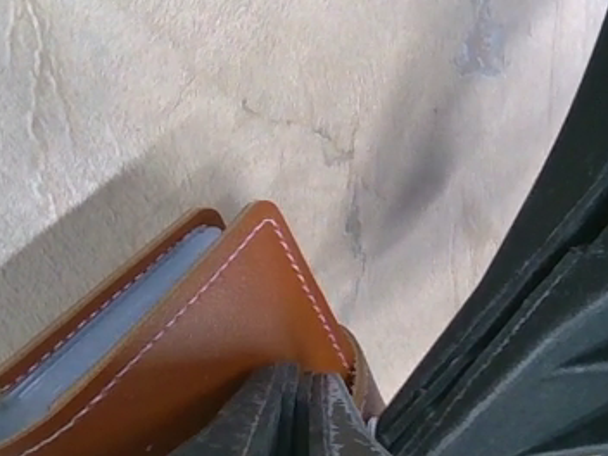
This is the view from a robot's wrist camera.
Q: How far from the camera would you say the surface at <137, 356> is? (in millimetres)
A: Roughly 126 millimetres.
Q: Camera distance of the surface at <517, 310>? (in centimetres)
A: The camera is 14.8 centimetres from the surface at <517, 310>.
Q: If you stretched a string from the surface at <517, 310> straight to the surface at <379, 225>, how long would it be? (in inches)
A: It's about 2.8 inches.
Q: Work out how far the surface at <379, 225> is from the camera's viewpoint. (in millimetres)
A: Roughly 215 millimetres from the viewpoint.
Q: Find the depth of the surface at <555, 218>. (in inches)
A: Estimated at 5.8 inches.
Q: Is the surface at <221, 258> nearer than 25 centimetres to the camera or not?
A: yes
